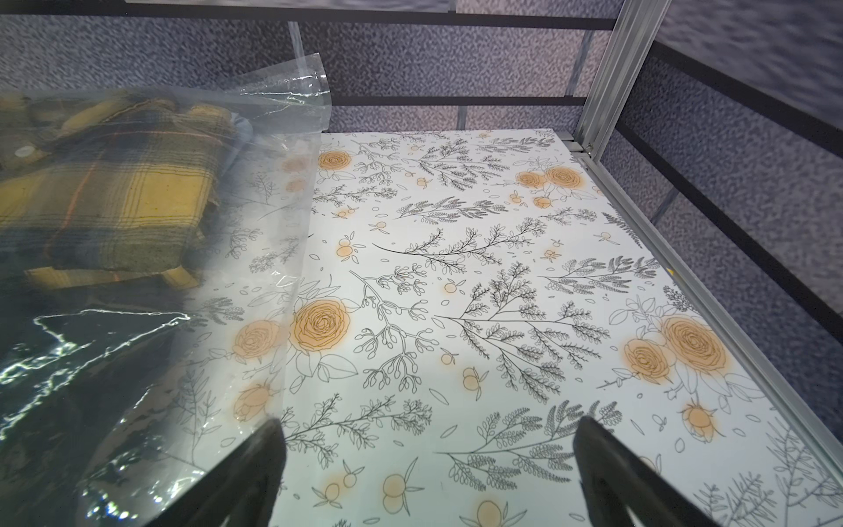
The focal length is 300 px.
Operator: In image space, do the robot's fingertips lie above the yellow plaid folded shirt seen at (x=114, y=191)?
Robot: no
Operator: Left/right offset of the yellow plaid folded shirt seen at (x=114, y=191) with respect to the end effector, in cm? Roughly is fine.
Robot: left 22 cm
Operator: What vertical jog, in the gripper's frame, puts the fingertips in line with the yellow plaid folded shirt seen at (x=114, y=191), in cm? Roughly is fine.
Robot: up 4 cm
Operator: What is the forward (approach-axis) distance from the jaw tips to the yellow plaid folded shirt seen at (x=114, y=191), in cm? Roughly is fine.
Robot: approximately 14 cm
